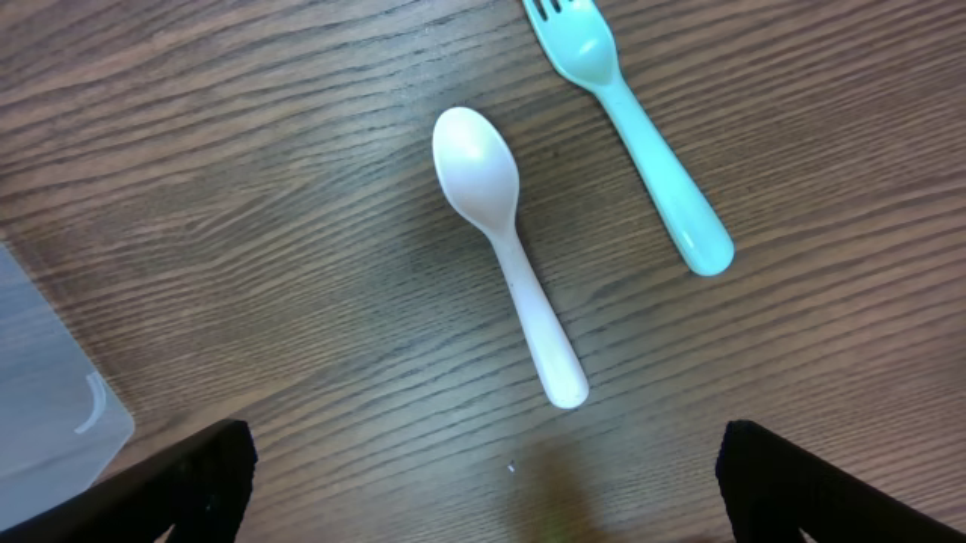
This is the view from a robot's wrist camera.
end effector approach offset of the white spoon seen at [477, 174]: 5 in
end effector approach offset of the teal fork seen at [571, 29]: 6 in
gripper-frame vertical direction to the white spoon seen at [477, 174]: up
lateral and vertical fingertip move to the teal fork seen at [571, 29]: right: 1 in, up: 3 in
